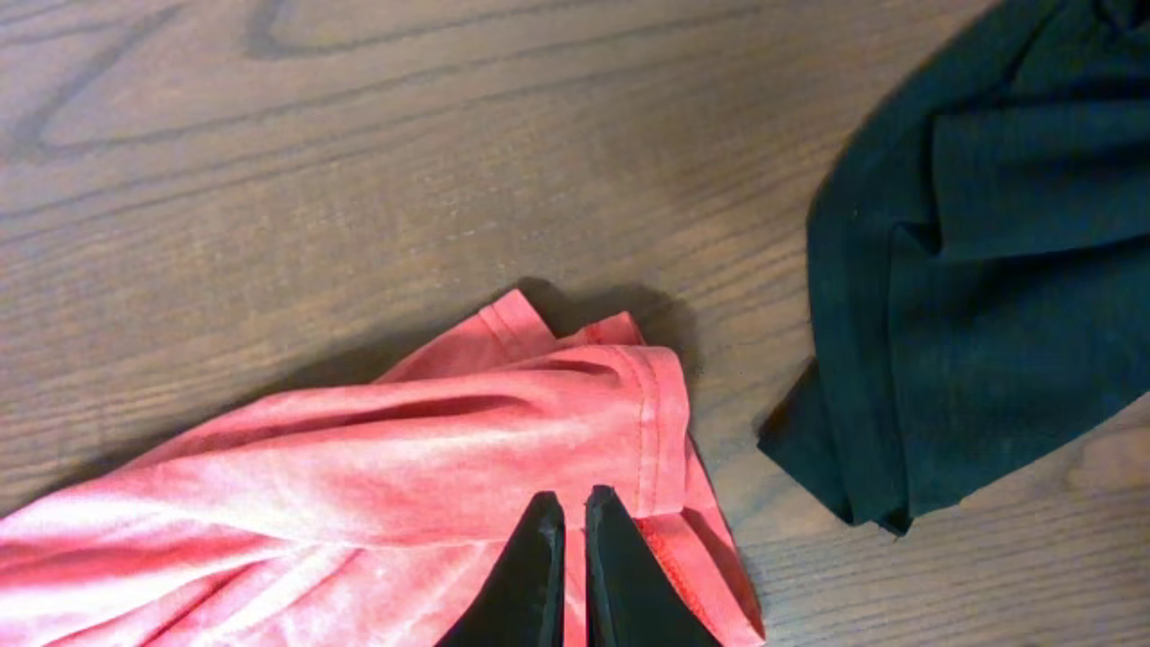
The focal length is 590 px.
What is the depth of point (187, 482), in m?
0.239
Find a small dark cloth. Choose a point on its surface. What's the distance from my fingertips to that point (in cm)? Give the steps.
Where the fingertips would meet: at (568, 534), depth ≈ 9.5 cm
Small dark cloth: at (980, 223), depth ≈ 18.8 cm
Forward = object depth - fingertip depth = 18.8 - 9.5 = 9.3 cm
Right of the fingertips ≈ 13.4 cm
Down from the fingertips ≈ -6.6 cm
Total distance = sqrt(forward^2 + right^2 + down^2) = sqrt(9.3^2 + 13.4^2 + (-6.6)^2) = 17.6 cm
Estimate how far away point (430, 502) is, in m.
0.226
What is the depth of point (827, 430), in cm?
20.8
